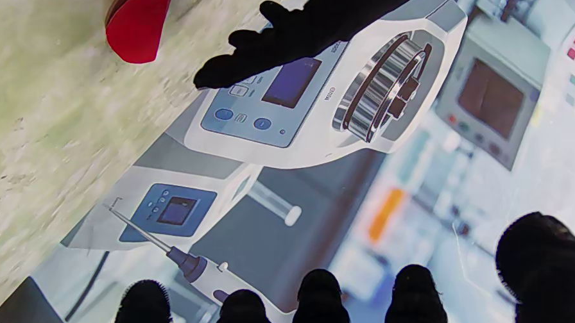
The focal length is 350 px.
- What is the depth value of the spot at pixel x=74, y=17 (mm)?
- 223 mm.
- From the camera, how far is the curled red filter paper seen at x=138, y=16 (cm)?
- 27.5 cm.
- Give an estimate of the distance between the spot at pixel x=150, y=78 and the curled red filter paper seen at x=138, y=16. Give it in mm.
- 113 mm.
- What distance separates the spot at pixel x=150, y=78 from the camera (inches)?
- 15.0 in.
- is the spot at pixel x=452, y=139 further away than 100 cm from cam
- No.
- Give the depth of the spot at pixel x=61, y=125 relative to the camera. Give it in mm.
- 293 mm.
